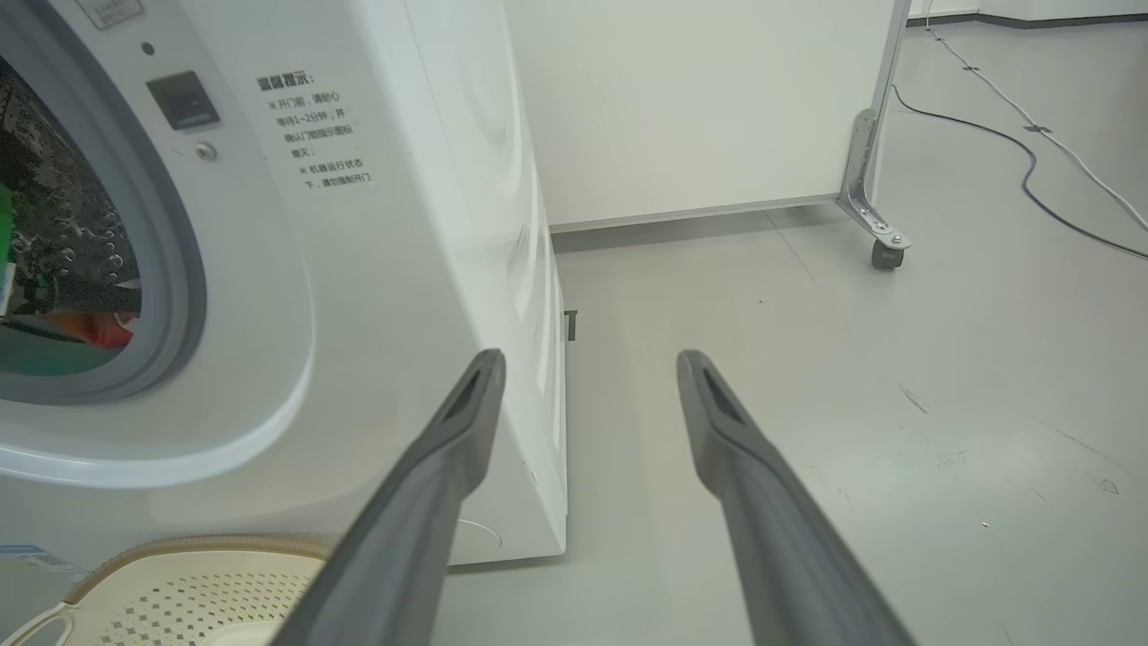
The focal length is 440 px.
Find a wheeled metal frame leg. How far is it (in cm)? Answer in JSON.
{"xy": [891, 245], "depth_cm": 67.7}
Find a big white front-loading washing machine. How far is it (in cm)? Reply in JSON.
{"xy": [292, 135], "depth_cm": 16.0}
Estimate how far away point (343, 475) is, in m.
0.31
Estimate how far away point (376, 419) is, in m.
0.27
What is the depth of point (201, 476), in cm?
30.0
